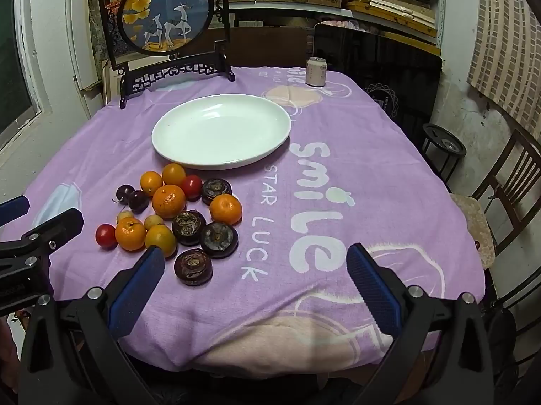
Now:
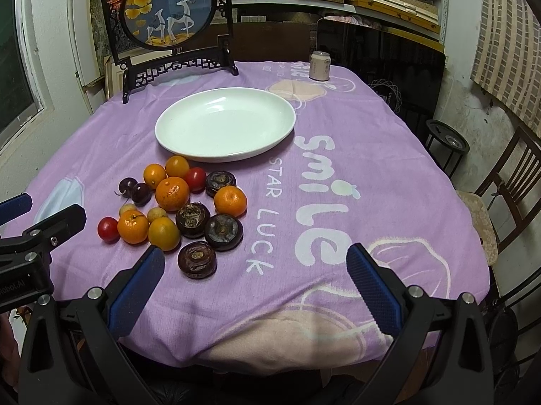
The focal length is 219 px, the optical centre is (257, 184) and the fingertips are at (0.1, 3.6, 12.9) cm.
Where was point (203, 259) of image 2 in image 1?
[199, 266]
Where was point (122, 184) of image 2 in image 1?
[119, 191]
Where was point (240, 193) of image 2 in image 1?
[235, 201]
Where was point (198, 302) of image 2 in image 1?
[193, 308]
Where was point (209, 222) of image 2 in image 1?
[205, 230]
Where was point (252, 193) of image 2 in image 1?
[248, 200]
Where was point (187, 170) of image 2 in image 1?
[184, 178]
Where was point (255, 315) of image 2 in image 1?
[250, 321]
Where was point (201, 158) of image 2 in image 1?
[197, 165]
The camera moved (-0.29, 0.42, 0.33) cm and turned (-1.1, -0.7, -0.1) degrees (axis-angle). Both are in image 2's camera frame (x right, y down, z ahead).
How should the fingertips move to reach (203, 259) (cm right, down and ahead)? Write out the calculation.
Match in image 1: (199, 266)
Lens distortion: small
With the camera's turn undone = (199, 266) rotated by (1.1, 0.7, 0.1) degrees = (202, 261)
Parallax in y = 261 - 259 = 2 px, too small to triangulate
Depth ≈ 19.8 cm
Right of the camera ≈ -5.1 cm
Down from the camera ≈ 7.2 cm
Offset = (right, down, depth) - fingertips = (-5.1, 7.2, 19.8) - (0.1, 3.6, 12.9) = (-5.2, 3.6, 6.9) cm
Is that point where the fingertips would close? no
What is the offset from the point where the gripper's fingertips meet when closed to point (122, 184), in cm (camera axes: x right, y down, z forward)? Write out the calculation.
Match in image 1: (119, 191)
Lens distortion: too large to triangulate
Depth ≈ 27.1 cm
Right of the camera ≈ -19.2 cm
Down from the camera ≈ 0.0 cm
Offset = (right, down, depth) - fingertips = (-19.2, 0.0, 27.1) - (0.1, 3.6, 12.9) = (-19.3, -3.6, 14.2) cm
Is that point where the fingertips would close? no
